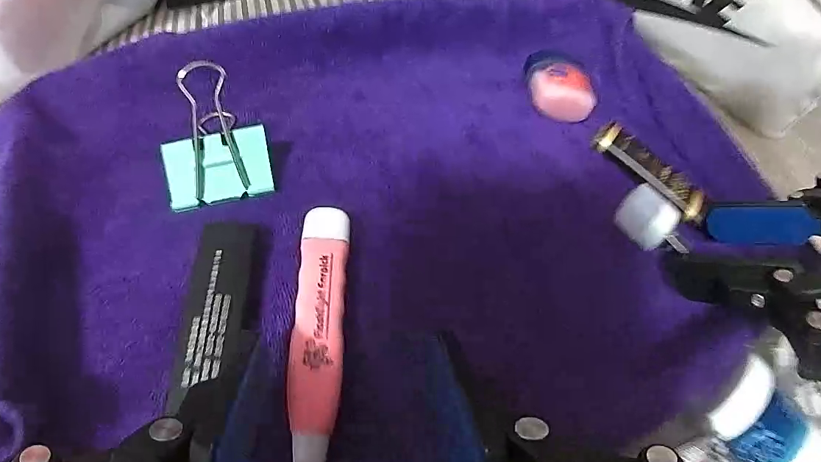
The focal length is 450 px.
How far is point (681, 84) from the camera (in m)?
0.191
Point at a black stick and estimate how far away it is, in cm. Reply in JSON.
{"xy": [215, 299], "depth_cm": 14.0}
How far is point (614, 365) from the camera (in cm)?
14.0
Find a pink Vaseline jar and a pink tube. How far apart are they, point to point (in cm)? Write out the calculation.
Pink Vaseline jar: pixel (559, 90), depth ≈ 19.7 cm
Pink tube: pixel (318, 321), depth ≈ 13.6 cm
Offset in the image plane ≈ 14.8 cm
Depth offset = 19.7 - 13.6 = 6.1 cm
Distance = √(offset in the image plane² + depth offset²) = √(14.8² + 6.1²) = 16.0 cm
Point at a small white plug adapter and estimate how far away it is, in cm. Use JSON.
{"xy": [647, 216], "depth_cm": 15.5}
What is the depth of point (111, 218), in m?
0.166
